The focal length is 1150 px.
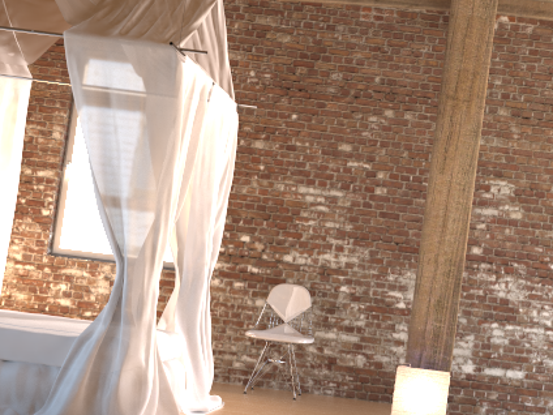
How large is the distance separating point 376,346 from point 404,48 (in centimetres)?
254

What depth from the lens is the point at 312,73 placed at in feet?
32.4

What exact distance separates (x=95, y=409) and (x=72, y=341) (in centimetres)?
42

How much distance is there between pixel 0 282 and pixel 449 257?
328 centimetres

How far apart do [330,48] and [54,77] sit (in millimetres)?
2372

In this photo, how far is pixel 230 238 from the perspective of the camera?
9.87m

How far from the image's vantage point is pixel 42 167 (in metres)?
10.1

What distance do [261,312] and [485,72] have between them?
3.52 metres

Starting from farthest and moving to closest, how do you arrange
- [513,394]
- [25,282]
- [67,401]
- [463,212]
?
[25,282] → [513,394] → [463,212] → [67,401]

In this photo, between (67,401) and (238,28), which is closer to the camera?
(67,401)

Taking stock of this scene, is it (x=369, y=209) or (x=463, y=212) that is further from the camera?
(x=369, y=209)

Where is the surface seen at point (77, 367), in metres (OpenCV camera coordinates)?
(-1.04, 0.85, 6.24)

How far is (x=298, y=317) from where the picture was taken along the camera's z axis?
9.73m

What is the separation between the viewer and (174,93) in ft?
21.0

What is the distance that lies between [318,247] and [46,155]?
2.45 metres

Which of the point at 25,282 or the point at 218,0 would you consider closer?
the point at 218,0

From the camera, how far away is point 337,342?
968 centimetres

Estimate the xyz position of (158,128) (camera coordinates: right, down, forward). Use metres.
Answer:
(-0.63, -0.43, 6.40)

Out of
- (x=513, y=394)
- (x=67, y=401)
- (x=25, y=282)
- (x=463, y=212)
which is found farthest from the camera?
(x=25, y=282)

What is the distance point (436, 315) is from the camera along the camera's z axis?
699 cm

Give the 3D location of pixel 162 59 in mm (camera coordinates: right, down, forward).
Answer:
(-611, -801, 6413)

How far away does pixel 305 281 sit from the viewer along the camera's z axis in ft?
32.0

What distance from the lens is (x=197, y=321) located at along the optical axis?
7.77 m
